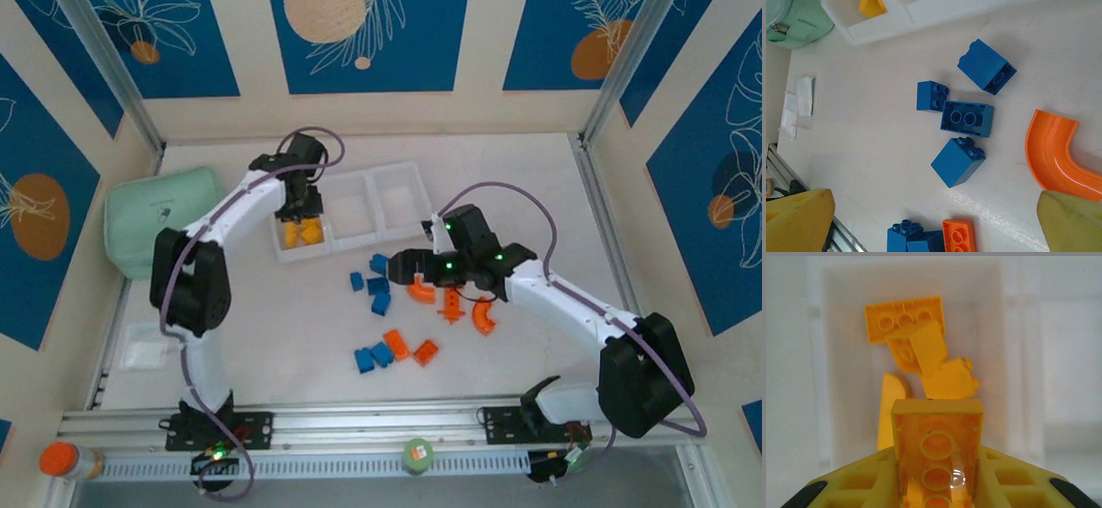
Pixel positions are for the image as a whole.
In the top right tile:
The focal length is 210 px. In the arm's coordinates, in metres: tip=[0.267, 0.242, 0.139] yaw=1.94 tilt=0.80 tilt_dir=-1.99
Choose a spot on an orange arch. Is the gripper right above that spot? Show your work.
Orange arch: at (1053, 152)
Going straight down, the gripper lands at: (1013, 169)
Gap right in the image ~ 0.035 m
Gap up in the image ~ 0.019 m
Image right, in the arm's axes = (cos(yaw), sin(yaw)) = (cos(1.94), sin(1.94)) = (-0.361, 0.933)
Image up, in the arm's axes = (-sin(yaw), cos(yaw)) = (-0.933, -0.361)
Move = gap right * image right + gap up * image up = 0.035 * (-0.361, 0.933) + 0.019 * (-0.933, -0.361) = (-0.030, 0.026) m
Target = tip + move = (0.267, 0.242) + (-0.030, 0.026) = (0.237, 0.268) m
Length of the move = sqrt((-0.030)**2 + 0.026**2) = 0.040 m
Lined up (within 0.02 m)? 0.040 >= 0.02, so no
